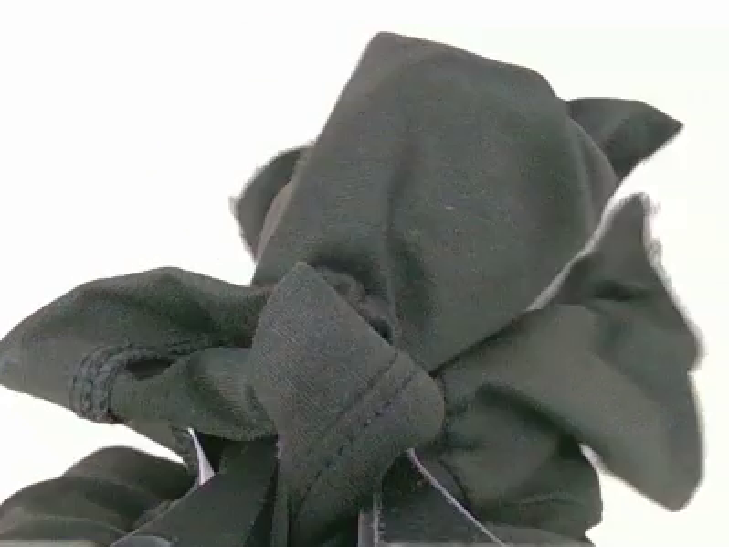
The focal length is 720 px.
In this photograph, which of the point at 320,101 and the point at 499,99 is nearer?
the point at 499,99

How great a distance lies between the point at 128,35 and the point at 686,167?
27.4cm

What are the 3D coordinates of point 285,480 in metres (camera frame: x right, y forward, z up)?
(-0.011, 0.096, -0.028)

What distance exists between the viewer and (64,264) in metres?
0.371

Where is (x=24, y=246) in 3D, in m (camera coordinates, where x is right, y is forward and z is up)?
(-0.177, 0.376, 0.014)

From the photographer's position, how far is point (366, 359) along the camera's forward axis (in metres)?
0.104

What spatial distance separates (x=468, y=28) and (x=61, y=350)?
255 mm

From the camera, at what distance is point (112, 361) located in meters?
0.136

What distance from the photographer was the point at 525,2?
1.085 ft

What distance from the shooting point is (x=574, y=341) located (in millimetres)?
152

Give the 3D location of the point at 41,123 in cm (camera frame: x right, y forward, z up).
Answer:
(-16.7, 37.5, 7.7)

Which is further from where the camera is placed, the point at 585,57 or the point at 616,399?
the point at 585,57

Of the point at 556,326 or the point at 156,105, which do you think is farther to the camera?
the point at 156,105

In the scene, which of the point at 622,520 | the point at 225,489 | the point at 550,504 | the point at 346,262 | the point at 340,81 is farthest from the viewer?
the point at 340,81

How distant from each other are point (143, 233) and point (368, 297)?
266 mm

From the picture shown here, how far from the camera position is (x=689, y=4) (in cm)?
31.8

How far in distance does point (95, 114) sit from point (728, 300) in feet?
1.035

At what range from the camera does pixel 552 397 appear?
0.472 ft

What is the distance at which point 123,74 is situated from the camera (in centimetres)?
36.7

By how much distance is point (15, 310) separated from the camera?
1.236 feet

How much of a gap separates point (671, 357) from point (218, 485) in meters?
0.107

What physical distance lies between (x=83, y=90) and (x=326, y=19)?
13.0 centimetres

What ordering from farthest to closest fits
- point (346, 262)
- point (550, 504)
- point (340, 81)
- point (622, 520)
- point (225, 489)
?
point (340, 81) → point (622, 520) → point (550, 504) → point (346, 262) → point (225, 489)
